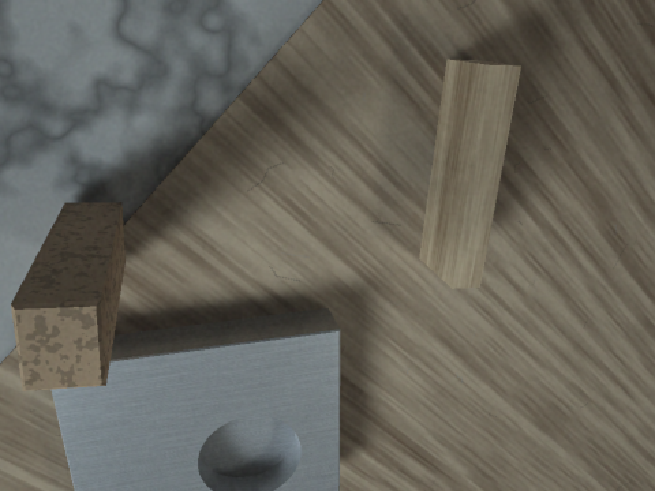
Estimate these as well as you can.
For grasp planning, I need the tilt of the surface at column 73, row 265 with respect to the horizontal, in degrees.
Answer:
90°
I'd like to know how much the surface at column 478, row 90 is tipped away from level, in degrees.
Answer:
89°
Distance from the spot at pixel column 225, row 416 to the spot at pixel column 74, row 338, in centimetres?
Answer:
9.0 centimetres
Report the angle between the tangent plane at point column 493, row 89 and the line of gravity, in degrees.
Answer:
89°
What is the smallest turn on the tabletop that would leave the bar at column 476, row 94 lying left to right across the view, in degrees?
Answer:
86°
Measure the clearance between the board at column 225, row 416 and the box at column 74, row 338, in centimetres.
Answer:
2.6 centimetres
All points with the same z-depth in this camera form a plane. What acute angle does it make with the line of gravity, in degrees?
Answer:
63°
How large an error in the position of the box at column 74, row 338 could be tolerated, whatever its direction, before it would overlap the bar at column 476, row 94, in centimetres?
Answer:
10.0 centimetres
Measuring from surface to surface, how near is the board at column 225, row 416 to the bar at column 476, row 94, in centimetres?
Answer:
3.7 centimetres
